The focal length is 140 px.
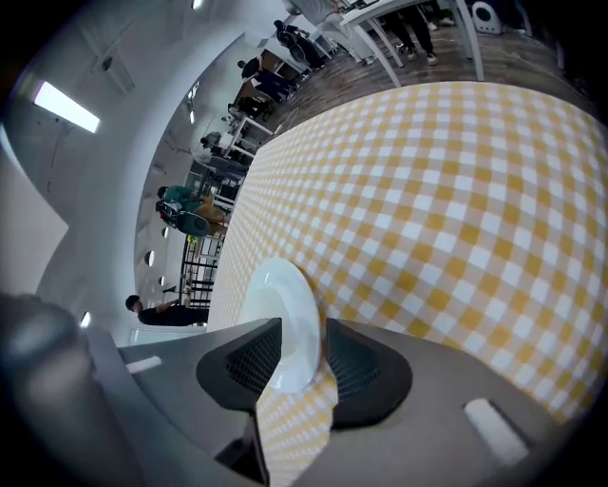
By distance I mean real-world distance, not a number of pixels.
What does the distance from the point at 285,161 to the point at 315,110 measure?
7.306 feet

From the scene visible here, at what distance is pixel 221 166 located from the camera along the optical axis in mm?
2335

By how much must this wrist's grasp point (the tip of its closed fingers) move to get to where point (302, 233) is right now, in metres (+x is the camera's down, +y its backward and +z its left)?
(-0.065, -0.069, -0.008)

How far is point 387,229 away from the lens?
102mm

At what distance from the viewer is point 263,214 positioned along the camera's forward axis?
267 millimetres

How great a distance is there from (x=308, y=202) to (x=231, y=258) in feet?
0.939

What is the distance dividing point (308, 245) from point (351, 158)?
0.358ft

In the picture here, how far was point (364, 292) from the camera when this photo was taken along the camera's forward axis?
0.346 feet

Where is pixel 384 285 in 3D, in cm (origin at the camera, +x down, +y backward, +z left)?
(3.1, -9.5, -6.0)

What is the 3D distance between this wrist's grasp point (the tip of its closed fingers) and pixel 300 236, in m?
0.093

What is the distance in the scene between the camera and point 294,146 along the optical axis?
9.57 inches

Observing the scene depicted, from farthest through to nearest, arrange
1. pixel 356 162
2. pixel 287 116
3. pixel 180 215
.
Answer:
pixel 287 116 → pixel 180 215 → pixel 356 162

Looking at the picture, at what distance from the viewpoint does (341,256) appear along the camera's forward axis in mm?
129

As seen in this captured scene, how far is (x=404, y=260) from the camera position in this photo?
89 millimetres

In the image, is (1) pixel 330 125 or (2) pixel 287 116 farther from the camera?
(2) pixel 287 116

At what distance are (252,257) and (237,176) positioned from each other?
2925 mm

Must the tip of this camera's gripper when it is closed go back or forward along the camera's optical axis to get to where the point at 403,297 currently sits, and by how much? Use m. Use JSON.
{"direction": "back", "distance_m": 0.023}

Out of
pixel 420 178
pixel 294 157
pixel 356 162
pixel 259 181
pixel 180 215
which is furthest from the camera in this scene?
pixel 180 215

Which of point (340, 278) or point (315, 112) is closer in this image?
point (340, 278)

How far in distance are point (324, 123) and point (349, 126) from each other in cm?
6.1

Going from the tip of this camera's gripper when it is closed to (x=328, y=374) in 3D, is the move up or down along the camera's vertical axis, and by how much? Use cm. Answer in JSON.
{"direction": "down", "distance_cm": 7.2}

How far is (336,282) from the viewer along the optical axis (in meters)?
0.126

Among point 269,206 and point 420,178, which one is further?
point 269,206

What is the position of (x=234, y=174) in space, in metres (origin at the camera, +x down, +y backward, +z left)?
(-1.340, -2.512, 1.327)

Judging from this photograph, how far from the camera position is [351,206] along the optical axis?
0.130 metres

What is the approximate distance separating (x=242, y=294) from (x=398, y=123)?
35.4 centimetres

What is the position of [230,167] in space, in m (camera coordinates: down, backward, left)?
(-1.450, -2.430, 1.382)
